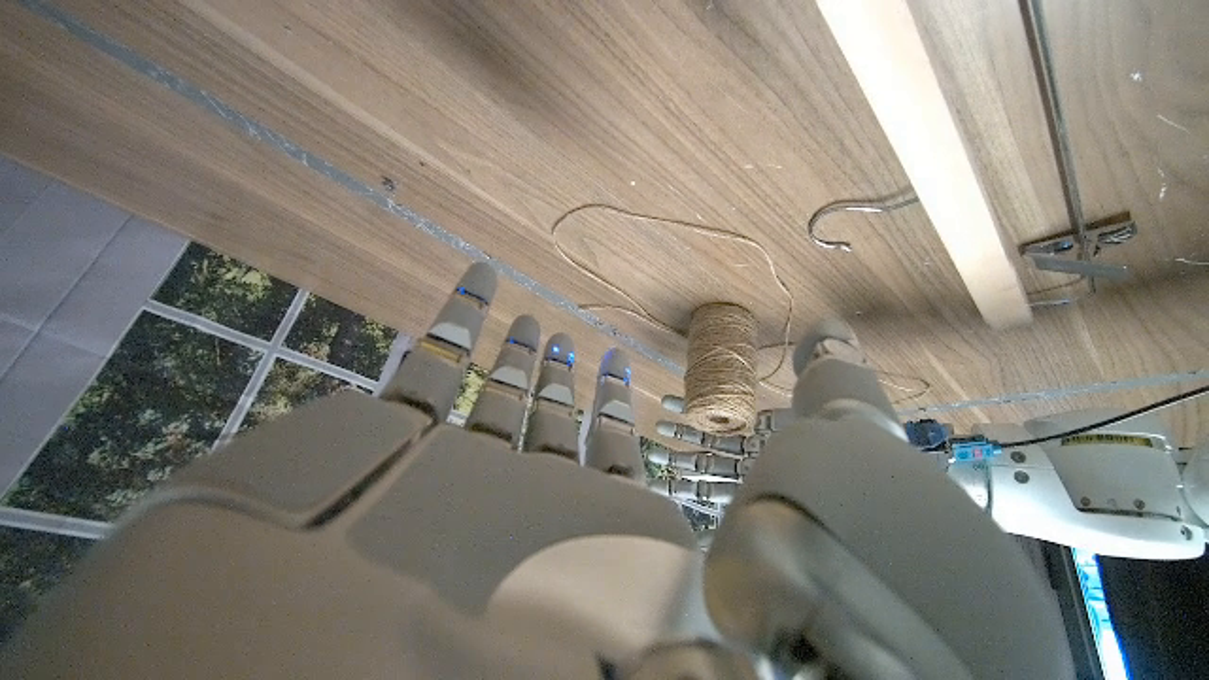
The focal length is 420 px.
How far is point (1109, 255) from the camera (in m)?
0.293
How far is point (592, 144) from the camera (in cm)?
28.4
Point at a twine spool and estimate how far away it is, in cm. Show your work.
Pixel: (720, 376)
Opposite edges: (688, 368), (754, 368)
Apparent size = 754 - 688 = 66 px
Real size ~ 6.0 cm
Depth = focal length * real size / apparent size = 420 * 6.0 / 66 = 38.2 cm
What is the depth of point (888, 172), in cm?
26.7
